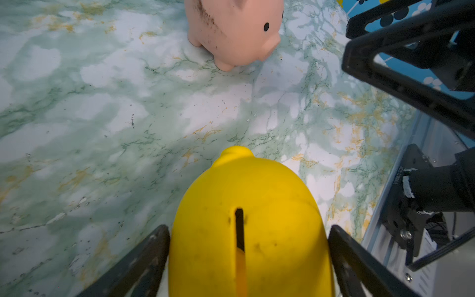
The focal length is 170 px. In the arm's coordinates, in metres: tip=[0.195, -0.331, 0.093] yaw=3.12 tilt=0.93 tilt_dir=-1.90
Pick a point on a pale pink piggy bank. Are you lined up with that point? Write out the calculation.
Pale pink piggy bank: at (235, 27)
Where the gripper would land if lowered vertically: (245, 234)
Error right in the image ≈ -0.008 m
Error up in the image ≈ 0.171 m
Image right, in the arm's axes = (cos(yaw), sin(yaw)) = (cos(3.12), sin(3.12)) = (-1.000, 0.022)
Image up, in the arm's axes = (-sin(yaw), cos(yaw)) = (-0.022, -1.000)
Move = error right × image right + error up × image up = -0.008 × (-1.000, 0.022) + 0.171 × (-0.022, -1.000) = (0.004, -0.171) m
Target = tip + move = (0.195, -0.331) + (0.004, -0.171) = (0.199, -0.502) m
Distance to move = √(0.004² + (-0.171)²) = 0.171 m
Lined up (within 0.02 m)? 0.171 ≥ 0.02, so no
